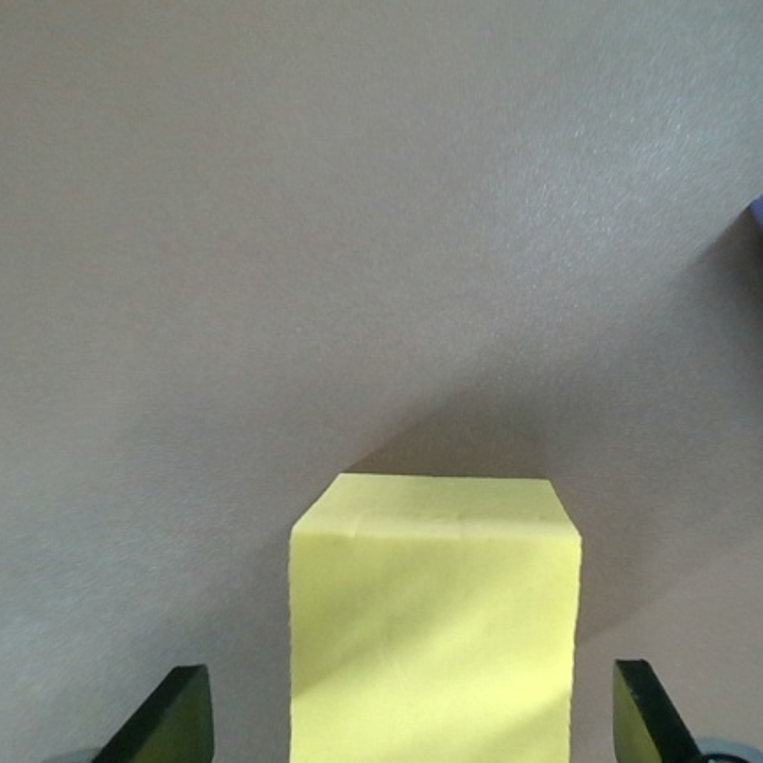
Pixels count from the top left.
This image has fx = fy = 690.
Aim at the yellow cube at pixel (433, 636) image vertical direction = up
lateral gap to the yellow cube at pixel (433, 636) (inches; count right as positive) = 0.2
